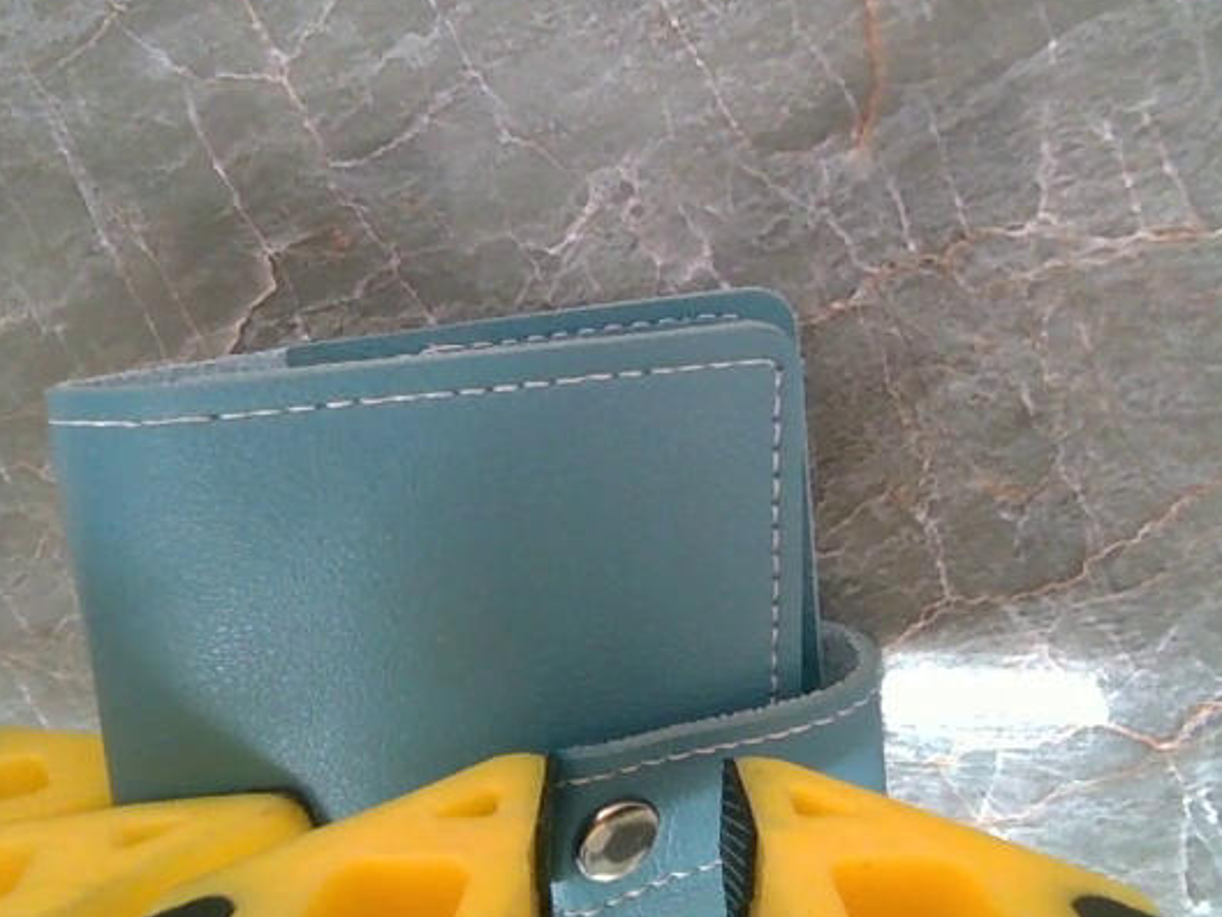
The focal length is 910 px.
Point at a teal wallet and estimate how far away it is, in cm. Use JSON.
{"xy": [380, 563], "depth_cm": 8.6}
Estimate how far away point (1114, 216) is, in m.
0.10
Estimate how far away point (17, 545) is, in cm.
14.2
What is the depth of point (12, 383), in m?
0.13
